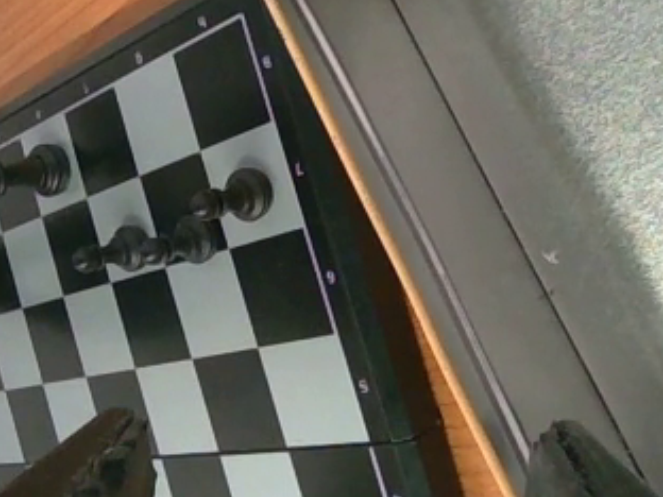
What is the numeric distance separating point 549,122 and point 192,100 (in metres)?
0.111

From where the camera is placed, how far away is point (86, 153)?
0.963 ft

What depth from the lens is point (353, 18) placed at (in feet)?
0.646

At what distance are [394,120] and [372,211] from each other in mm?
30

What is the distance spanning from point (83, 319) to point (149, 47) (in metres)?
0.110

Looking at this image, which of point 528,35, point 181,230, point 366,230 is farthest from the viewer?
point 181,230

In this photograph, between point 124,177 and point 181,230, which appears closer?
point 181,230

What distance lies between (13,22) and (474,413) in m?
0.259

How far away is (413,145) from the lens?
0.193 metres

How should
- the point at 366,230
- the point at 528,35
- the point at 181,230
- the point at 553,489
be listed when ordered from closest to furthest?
the point at 553,489 < the point at 528,35 < the point at 366,230 < the point at 181,230

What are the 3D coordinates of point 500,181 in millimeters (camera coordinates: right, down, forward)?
(43, -17, 212)

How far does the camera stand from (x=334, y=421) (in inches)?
9.71

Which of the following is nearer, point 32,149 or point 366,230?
point 366,230

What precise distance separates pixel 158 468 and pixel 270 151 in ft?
0.430

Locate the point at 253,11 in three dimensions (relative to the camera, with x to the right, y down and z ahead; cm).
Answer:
(-2.2, -6.8, 23.3)

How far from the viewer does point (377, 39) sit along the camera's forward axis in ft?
0.662

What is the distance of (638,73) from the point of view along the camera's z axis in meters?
0.185

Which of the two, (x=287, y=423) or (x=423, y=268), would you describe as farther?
(x=287, y=423)

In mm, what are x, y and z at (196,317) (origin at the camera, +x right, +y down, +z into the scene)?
(-44, 22, 275)

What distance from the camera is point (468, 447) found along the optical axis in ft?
0.787

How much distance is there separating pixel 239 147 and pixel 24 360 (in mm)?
159

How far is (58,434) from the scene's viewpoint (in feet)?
1.119

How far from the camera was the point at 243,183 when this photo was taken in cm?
23.9
